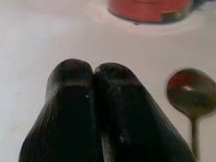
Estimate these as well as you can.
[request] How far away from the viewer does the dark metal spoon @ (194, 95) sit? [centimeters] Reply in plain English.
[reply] In this image, the depth of the dark metal spoon @ (194, 95) is roughly 26.7 cm.
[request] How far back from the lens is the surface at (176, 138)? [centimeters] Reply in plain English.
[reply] Looking through the camera, the surface at (176, 138) is about 7.2 cm away.
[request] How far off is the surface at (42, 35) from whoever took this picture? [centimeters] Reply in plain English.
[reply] Looking through the camera, the surface at (42, 35) is about 35.0 cm away.
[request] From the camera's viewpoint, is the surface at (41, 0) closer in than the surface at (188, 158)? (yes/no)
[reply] no
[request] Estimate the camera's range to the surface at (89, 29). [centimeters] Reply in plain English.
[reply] In camera coordinates, the surface at (89, 29) has a depth of 36.7 cm.
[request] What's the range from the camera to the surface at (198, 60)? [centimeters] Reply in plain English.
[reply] In camera coordinates, the surface at (198, 60) has a depth of 31.8 cm.
